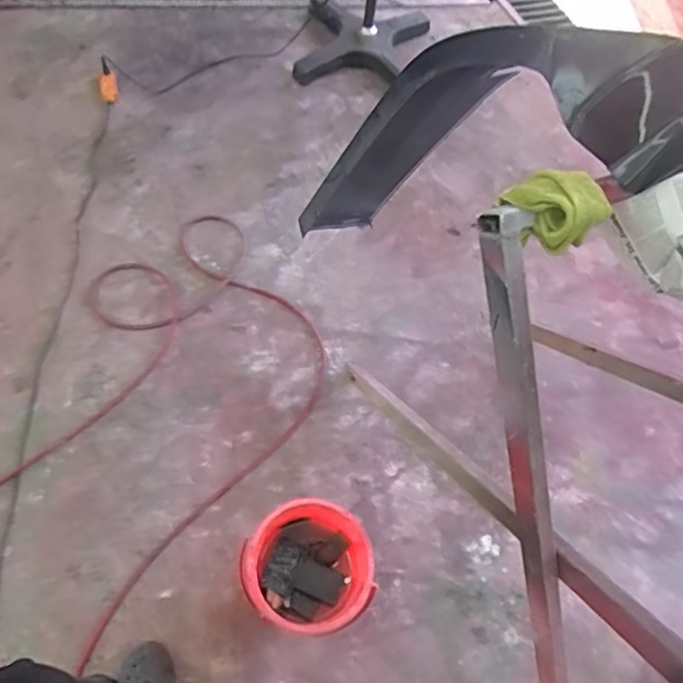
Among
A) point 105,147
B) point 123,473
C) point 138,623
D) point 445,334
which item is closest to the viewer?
point 138,623

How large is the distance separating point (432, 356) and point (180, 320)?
0.735 m

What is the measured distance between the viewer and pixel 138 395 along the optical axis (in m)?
1.525

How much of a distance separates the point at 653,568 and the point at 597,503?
0.198 meters

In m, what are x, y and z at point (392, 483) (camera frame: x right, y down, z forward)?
(0.132, 0.366, 1.487)

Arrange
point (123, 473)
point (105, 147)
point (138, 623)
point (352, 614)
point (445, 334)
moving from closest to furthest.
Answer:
point (352, 614), point (138, 623), point (123, 473), point (445, 334), point (105, 147)

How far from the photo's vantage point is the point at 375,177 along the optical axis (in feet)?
4.184

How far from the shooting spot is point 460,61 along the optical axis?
1026 mm

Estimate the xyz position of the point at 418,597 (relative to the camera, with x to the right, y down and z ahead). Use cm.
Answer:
(18.0, 60.3, 135.4)

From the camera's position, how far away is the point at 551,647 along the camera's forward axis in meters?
0.886

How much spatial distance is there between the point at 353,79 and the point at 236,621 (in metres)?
1.891

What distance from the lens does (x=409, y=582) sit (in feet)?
4.516

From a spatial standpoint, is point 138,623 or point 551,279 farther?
point 551,279

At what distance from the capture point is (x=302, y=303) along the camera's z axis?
1.730 metres

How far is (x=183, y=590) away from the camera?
1326 millimetres

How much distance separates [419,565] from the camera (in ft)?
4.617

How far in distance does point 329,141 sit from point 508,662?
176.4cm

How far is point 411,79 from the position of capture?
1.072 meters

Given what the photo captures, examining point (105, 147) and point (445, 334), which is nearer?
point (445, 334)

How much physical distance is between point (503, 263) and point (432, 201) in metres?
1.367

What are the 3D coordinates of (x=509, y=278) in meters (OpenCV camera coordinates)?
(0.193, -0.072, 0.661)

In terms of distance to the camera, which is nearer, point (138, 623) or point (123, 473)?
point (138, 623)

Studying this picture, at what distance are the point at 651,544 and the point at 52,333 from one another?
5.559 feet
